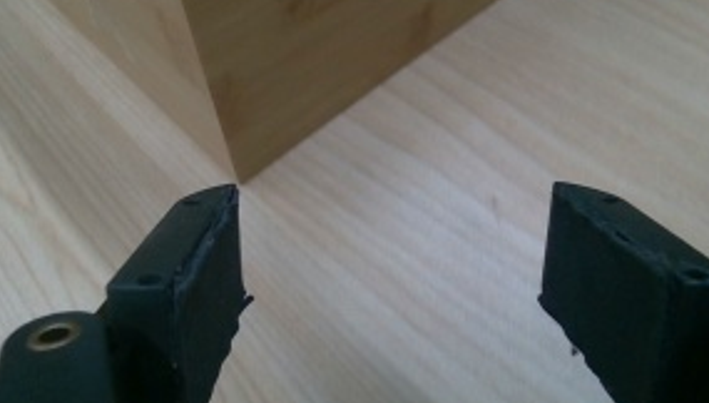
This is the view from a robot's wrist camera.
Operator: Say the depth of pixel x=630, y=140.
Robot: 18.2 cm
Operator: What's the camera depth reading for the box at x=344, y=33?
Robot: 16.0 cm
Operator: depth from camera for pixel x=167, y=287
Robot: 6.6 cm
